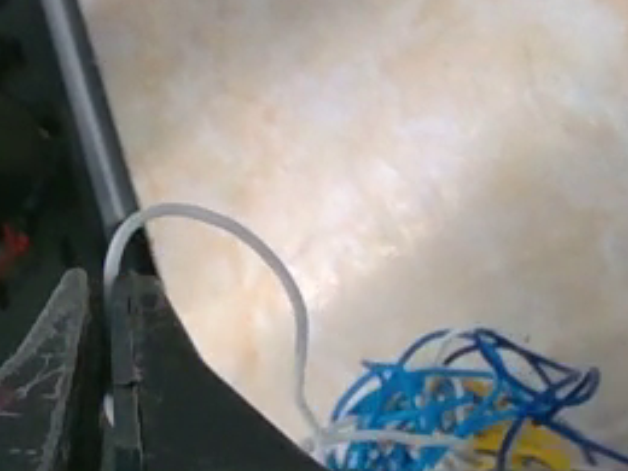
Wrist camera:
**Question:** Out of point (x=179, y=266) and point (x=571, y=252), which one is the farther away? Answer in a sentence.
**Answer:** From the camera's viewpoint, the farther of point (x=179, y=266) and point (x=571, y=252) is point (x=179, y=266).

**Question:** Out of point (x=344, y=18) and point (x=597, y=380), which one is the farther away? Answer in a sentence.
**Answer:** From the camera's viewpoint, the farther of point (x=344, y=18) and point (x=597, y=380) is point (x=344, y=18).

**Question:** What's the camera depth reading for point (x=498, y=187)? Answer in a sentence.
**Answer:** The z-distance from the camera to point (x=498, y=187) is 35.7 cm.

**Question:** Point (x=590, y=8) — depth? Answer in a sentence.
**Answer:** As far as I can tell, point (x=590, y=8) is 35.4 cm from the camera.

